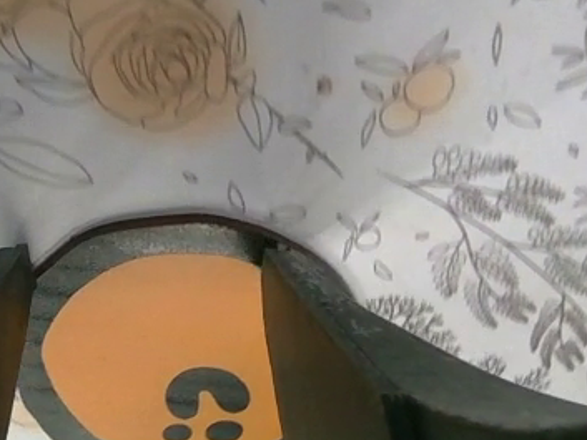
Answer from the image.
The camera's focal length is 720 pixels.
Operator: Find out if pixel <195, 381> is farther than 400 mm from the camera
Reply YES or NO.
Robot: NO
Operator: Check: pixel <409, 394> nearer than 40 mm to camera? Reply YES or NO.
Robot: NO
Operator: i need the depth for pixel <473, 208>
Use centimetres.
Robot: 16.4 cm
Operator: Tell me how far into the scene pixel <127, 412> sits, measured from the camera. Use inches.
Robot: 6.9 in
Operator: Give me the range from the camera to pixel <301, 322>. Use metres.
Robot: 0.107 m
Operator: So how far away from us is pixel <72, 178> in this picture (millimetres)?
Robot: 135 mm
